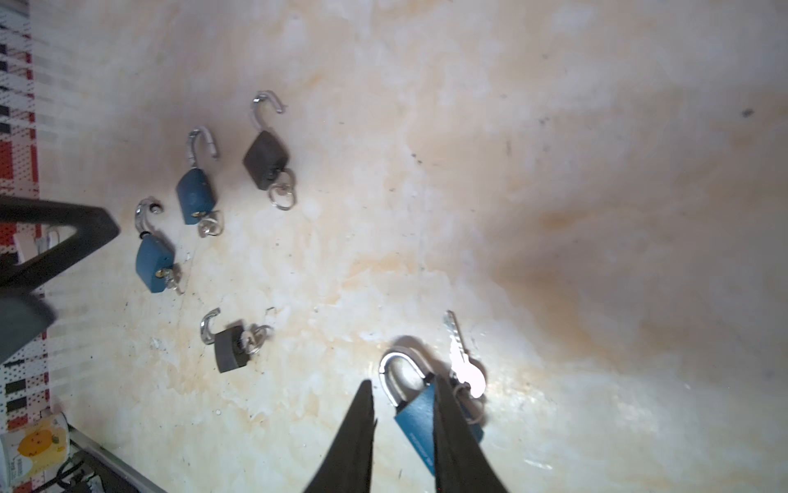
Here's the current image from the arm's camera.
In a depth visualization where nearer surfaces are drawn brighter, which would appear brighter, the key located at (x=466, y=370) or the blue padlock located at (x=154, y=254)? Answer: The key.
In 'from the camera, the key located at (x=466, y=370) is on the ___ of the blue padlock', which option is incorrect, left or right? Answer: Left.
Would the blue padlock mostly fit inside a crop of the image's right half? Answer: No.
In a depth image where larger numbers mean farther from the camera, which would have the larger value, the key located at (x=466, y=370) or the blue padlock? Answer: The blue padlock.
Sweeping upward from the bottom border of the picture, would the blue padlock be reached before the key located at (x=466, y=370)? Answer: No.
